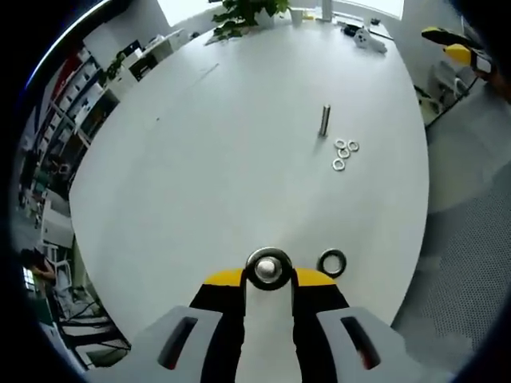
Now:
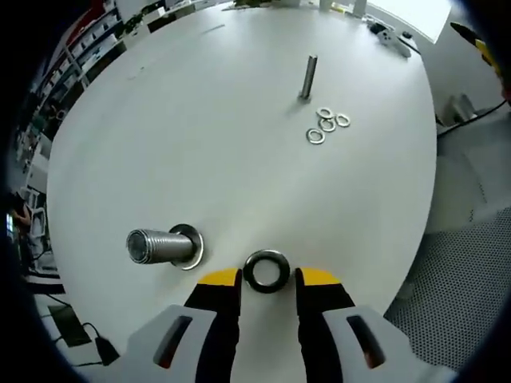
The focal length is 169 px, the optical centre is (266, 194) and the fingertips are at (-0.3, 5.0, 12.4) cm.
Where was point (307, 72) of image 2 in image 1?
[323, 118]
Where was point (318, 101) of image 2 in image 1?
[333, 135]
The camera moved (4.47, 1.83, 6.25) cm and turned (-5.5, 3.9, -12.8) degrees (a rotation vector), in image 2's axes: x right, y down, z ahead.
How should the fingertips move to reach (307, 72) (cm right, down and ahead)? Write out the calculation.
In image 1: (323, 118)
Lens distortion: too large to triangulate
Depth ≈ 13.1 cm
Right of the camera ≈ 4.1 cm
Down from the camera ≈ -12.0 cm
Offset = (right, down, depth) - fingertips = (4.1, -12.0, 13.1) - (-0.3, 5.0, 12.4) = (4.4, -17.0, 0.7) cm
Between the fingers? no
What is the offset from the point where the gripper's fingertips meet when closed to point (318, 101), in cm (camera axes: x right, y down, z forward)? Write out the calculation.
In image 1: (333, 135)
Lens distortion: too large to triangulate
Depth ≈ 17.0 cm
Right of the camera ≈ 6.2 cm
Down from the camera ≈ -10.8 cm
Offset = (right, down, depth) - fingertips = (6.2, -10.8, 17.0) - (-0.3, 5.0, 12.4) = (6.5, -15.8, 4.6) cm
Between the fingers? no
